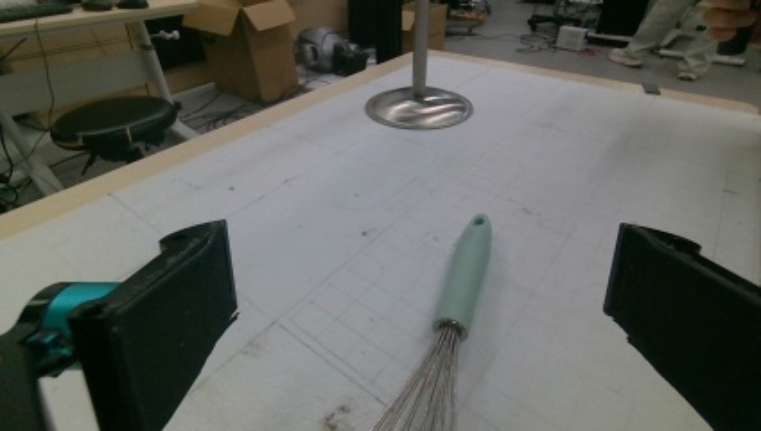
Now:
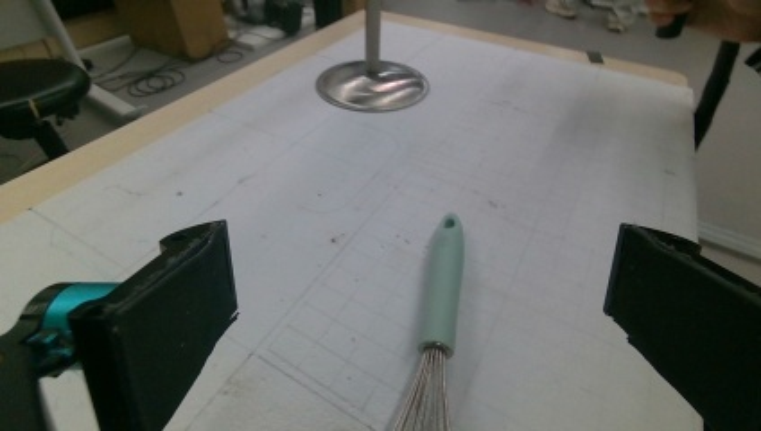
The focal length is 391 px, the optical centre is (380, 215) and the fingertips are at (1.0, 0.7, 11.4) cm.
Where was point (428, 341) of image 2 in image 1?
[442, 319]
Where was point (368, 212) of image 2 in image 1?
[401, 212]
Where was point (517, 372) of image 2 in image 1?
[537, 364]
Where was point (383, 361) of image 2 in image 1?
[398, 341]
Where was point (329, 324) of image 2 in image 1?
[350, 304]
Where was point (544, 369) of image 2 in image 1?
[567, 364]
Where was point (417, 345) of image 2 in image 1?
[433, 330]
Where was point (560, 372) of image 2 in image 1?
[585, 369]
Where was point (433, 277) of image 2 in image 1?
[455, 267]
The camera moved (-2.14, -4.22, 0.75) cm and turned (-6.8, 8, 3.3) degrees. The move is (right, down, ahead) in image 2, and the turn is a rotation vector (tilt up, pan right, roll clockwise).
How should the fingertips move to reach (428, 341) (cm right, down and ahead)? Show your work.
In image 1: (442, 319)
Lens distortion: small
With the camera's turn undone = (442, 319) rotated by (6.8, -8, -3.3) degrees = (390, 268)
Parallax in y = 268 - 341 = -73 px
Pixels from centre = 268 - 215 = 53 px
Depth = (focal length × move down - pixels from centre × move ahead) / parallax = (391 × (-4.22) - 53 × 0.75) / (-73) = (-1650.02 - 39.75) / (-73) = -1689.77 / (-73) = 23.1 cm
Right of the camera = (x - centre x) × depth / focal length = (428 - 380) × 23.1 / 391 = 2.8 cm
Down from the camera = (y - centre y) × depth / focal length = (341 - 215) × 23.1 / 391 = 7.4 cm
Offset = (right, down, depth) - fingertips = (2.8, 7.4, 23.1) - (1.0, 0.7, 11.4) = (1.8, 6.7, 11.7) cm
Between the fingers? no
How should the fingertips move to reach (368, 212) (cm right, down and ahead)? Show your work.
In image 1: (401, 212)
Lens distortion: small
With the camera's turn undone = (401, 212) rotated by (6.8, -8, -3.3) degrees = (345, 166)
Parallax in y = 166 - 212 = -46 px
Pixels from centre = 166 - 215 = -49 px
Depth = (focal length × move down - pixels from centre × move ahead) / parallax = (391 × (-4.22) - (-49) × 0.75) / (-46) = (-1650.02 - (-36.75)) / (-46) = -1613.27 / (-46) = 35.1 cm
Right of the camera = (x - centre x) × depth / focal length = (368 - 380) × 35.1 / 391 = -1.1 cm
Down from the camera = (y - centre y) × depth / focal length = (212 - 215) × 35.1 / 391 = -0.3 cm
Offset = (right, down, depth) - fingertips = (-1.1, -0.3, 35.1) - (1.0, 0.7, 11.4) = (-2.1, -1.0, 23.7) cm
Between the fingers? no
